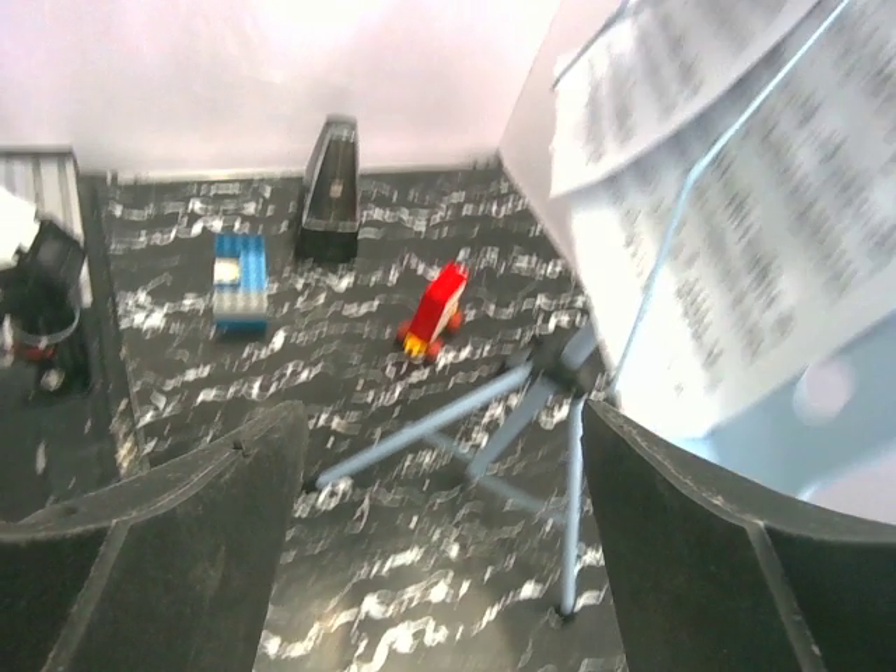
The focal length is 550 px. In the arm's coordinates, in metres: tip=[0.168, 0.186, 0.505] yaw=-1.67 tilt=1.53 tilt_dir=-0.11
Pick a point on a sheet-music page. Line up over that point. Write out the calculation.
Sheet-music page: pixel (667, 62)
Going straight down, the gripper lands at: (300, 665)
Offset right in the picture: about 0.116 m
Offset up in the picture: about 0.224 m
Picture right, in the arm's axes = (cos(yaw), sin(yaw)) = (cos(-1.67), sin(-1.67)) = (-0.099, -0.995)
Picture up, in the arm's axes = (-sin(yaw), cos(yaw)) = (0.995, -0.099)
Move = offset right * picture right + offset up * picture up = 0.116 * (-0.099, -0.995) + 0.224 * (0.995, -0.099) = (0.211, -0.138) m
Goal = tip + move = (0.168, 0.186) + (0.211, -0.138) = (0.379, 0.048) m
Length of the move = sqrt(0.211^2 + (-0.138)^2) = 0.252 m
Lined up before the move (within 0.02 m)? 0.252 >= 0.02, so no
